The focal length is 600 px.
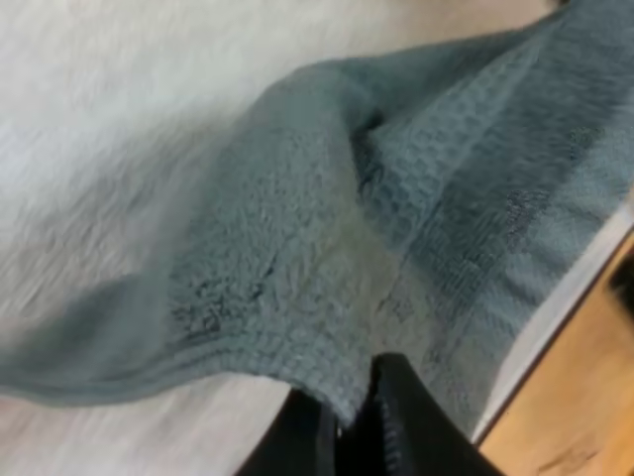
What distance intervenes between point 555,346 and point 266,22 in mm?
320

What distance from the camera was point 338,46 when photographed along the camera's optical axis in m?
0.434

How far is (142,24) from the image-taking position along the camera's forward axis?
0.372 metres

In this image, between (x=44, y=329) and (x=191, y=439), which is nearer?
(x=44, y=329)

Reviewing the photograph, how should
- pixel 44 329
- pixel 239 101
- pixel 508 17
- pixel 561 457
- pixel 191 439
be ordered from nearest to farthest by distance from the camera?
1. pixel 44 329
2. pixel 191 439
3. pixel 239 101
4. pixel 561 457
5. pixel 508 17

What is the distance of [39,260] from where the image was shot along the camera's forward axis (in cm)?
32.0

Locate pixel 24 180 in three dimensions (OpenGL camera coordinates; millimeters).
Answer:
(-163, 36, -324)

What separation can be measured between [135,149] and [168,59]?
0.211 ft

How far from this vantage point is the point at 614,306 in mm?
501

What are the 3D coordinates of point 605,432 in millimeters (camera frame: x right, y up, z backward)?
(216, -144, -475)

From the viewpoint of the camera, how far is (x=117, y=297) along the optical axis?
317 mm

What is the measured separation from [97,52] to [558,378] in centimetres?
39.1

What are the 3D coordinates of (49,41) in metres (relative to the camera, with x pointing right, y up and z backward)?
(-0.159, 0.118, -0.345)

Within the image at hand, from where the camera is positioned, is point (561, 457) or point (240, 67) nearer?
point (240, 67)

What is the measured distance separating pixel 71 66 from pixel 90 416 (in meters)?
0.195

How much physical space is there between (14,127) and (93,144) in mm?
40

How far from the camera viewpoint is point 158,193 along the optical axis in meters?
0.354

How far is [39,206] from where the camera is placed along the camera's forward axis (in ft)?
1.067

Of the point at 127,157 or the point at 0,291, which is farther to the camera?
the point at 127,157

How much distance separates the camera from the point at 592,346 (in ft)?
1.590

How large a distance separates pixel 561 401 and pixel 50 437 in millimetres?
352

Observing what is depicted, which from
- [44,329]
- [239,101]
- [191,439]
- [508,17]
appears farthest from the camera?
[508,17]

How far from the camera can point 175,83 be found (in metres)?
0.374
